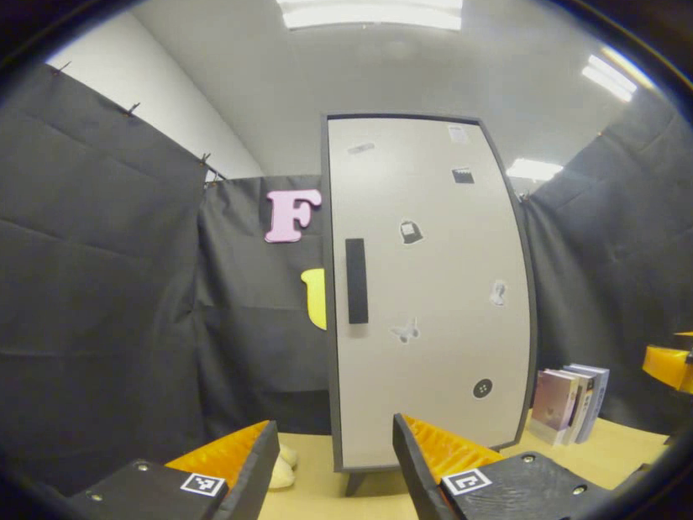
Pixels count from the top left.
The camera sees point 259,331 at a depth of 1.147 m.
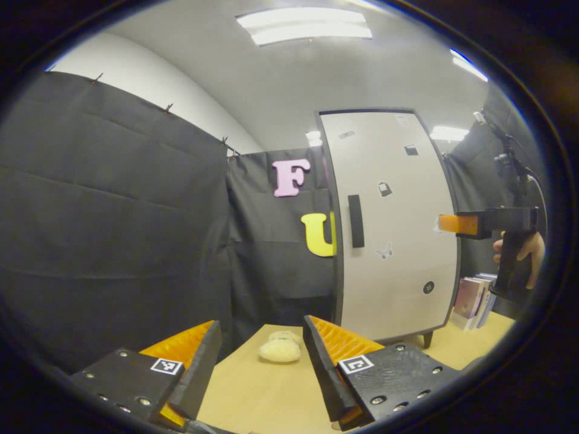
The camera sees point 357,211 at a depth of 0.489 m.
